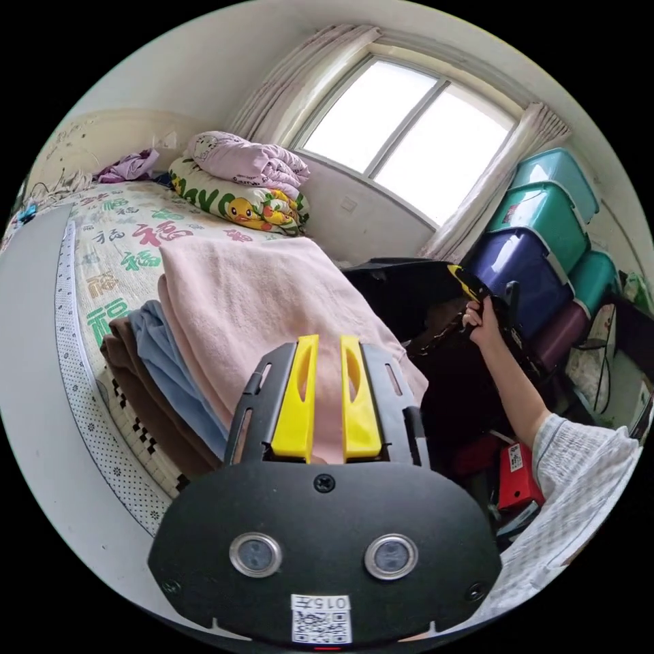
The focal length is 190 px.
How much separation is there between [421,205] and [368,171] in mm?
543

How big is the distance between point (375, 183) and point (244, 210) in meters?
1.049

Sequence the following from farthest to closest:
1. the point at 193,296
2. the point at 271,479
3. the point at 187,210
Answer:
the point at 187,210, the point at 193,296, the point at 271,479

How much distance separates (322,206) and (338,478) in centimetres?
176.3

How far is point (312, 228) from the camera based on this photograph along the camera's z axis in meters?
1.515

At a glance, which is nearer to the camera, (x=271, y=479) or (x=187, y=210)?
(x=271, y=479)

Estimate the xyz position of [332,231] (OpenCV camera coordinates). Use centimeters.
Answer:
(2.2, -85.3, 148.0)

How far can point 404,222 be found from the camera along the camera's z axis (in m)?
1.272

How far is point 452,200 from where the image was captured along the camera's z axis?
1145 mm

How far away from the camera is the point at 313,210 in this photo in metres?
1.447

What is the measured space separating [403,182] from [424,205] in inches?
10.71

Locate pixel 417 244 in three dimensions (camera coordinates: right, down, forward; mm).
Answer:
(683, -689, 1294)

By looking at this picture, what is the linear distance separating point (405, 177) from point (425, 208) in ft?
1.088

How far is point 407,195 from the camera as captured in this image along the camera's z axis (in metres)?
1.283

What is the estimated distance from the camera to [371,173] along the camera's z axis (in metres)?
1.293

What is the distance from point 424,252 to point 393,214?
0.405 meters

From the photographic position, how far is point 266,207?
95.2 cm

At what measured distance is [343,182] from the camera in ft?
4.232

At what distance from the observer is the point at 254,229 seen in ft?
3.331

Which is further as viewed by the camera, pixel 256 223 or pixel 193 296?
pixel 256 223

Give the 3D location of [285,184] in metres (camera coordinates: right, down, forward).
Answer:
(-0.284, -0.948, 0.987)

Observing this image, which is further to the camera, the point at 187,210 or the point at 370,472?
the point at 187,210

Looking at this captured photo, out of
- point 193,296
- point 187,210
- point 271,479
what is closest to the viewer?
point 271,479
